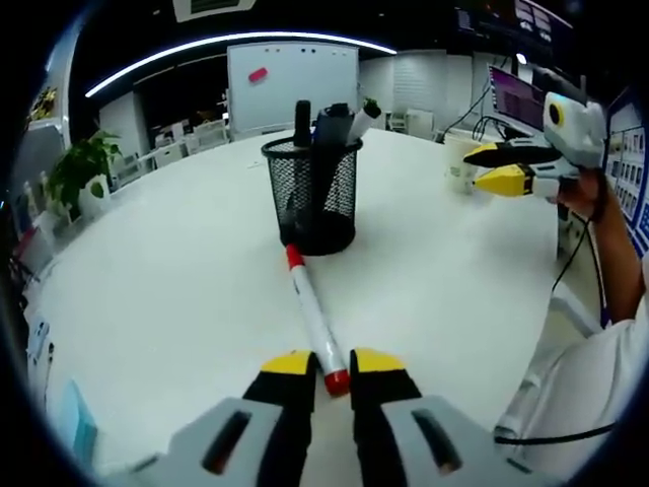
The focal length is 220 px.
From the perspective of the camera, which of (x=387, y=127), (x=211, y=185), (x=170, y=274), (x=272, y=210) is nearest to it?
(x=170, y=274)

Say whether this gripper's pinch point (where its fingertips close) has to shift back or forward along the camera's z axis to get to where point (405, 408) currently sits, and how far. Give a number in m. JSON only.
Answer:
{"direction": "back", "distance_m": 0.070}

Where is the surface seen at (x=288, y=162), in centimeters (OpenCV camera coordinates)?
(-3.3, -6.3, 14.8)

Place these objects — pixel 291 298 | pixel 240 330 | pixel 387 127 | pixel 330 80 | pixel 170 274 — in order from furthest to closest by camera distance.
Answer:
pixel 387 127 → pixel 330 80 → pixel 170 274 → pixel 291 298 → pixel 240 330

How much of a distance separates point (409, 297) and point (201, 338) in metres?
0.166

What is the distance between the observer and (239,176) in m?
0.422

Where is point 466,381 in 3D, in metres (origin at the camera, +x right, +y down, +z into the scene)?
(0.087, 0.087, 0.097)

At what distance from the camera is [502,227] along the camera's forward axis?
23.2 centimetres

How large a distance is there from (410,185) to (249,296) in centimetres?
30.2

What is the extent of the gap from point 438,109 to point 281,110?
4.391m

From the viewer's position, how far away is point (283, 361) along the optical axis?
8.9 centimetres

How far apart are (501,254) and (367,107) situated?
0.692ft

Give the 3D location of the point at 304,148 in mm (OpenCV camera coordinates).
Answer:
(-20, -70, 140)

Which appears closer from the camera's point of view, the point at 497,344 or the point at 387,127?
the point at 497,344

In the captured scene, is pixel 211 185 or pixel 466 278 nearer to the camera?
pixel 466 278

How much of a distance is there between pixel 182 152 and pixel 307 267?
3124 mm

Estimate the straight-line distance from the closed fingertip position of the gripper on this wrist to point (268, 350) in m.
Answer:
0.045

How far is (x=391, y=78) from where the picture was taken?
4.078 metres

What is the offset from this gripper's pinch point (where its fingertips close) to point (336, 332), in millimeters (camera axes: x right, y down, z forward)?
(5, 8, 14)

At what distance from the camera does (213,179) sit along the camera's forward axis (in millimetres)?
431

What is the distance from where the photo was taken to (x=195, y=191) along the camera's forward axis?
15.09 inches

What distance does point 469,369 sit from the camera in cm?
10.3

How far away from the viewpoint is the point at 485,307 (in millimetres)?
140

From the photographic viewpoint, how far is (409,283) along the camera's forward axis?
0.169 metres

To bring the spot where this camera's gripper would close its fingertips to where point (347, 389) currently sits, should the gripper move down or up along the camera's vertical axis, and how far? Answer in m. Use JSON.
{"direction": "down", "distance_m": 0.029}

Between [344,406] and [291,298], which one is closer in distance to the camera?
[344,406]

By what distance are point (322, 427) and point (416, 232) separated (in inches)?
8.12
